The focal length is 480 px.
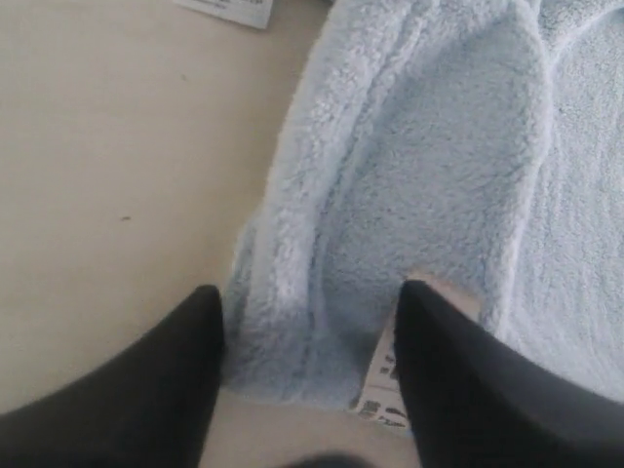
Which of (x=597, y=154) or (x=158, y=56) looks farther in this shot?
(x=597, y=154)

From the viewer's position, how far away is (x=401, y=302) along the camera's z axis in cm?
11.4

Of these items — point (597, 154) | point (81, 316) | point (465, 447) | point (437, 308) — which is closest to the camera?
point (465, 447)

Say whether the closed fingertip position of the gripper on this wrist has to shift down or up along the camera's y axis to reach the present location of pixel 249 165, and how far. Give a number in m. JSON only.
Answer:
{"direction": "up", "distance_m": 0.046}

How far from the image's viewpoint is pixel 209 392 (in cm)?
10.3

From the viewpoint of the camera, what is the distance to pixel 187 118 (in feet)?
0.464

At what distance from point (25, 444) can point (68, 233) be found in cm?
8.0

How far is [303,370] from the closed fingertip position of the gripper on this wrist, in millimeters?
26

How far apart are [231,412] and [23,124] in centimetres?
9.4

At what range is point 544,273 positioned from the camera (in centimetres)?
20.3

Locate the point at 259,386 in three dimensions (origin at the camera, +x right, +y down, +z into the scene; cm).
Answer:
(-1.4, 4.9, 13.6)

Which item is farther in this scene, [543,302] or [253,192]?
[543,302]

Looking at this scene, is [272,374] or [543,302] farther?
[543,302]

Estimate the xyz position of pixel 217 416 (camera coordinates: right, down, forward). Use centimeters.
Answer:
(-2.5, 5.6, 13.3)

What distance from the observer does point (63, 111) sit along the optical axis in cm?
12.7

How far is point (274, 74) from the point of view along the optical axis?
15.7cm

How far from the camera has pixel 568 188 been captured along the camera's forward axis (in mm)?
219

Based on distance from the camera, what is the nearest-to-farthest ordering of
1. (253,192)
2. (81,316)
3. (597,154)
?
(81,316)
(253,192)
(597,154)

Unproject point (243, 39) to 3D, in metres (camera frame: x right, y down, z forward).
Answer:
(-0.021, -0.055, 0.154)

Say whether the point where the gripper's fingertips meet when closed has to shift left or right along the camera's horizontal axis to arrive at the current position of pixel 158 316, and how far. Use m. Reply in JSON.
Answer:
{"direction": "left", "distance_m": 0.042}

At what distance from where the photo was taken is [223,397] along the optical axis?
0.135 m

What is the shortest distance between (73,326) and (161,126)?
58 mm

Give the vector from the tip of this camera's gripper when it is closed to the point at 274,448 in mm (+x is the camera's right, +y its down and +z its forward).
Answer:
(-12, 35, 18)

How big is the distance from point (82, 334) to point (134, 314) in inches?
0.50

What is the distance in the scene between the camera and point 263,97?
0.154 metres
